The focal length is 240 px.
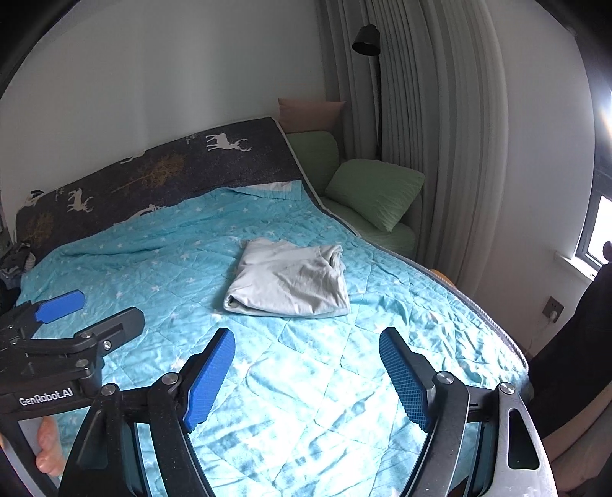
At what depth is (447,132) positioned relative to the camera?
2.415 ft

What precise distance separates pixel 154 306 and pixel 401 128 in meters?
1.18

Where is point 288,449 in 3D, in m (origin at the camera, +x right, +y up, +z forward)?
(-0.018, -0.176, 0.181)

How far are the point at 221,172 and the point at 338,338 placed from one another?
1019 millimetres

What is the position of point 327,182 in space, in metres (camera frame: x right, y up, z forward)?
(0.111, 0.498, 1.290)

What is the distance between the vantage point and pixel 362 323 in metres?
0.36

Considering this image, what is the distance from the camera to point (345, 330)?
347 mm

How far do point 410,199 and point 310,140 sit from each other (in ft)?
2.38

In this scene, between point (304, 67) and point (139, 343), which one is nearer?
point (139, 343)

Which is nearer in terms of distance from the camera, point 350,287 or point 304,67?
point 350,287

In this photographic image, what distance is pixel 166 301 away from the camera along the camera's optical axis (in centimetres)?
38.7

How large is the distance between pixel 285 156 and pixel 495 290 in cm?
120.5

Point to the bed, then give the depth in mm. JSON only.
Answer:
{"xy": [306, 401], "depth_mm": 237}

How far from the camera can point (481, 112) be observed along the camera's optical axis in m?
0.55

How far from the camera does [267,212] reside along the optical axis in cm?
95.0

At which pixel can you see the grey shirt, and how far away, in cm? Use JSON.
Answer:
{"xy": [289, 276], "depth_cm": 42.2}

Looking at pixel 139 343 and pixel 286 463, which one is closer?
pixel 286 463

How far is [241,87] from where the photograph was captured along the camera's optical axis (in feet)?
3.63

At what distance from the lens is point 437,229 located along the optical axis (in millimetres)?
978
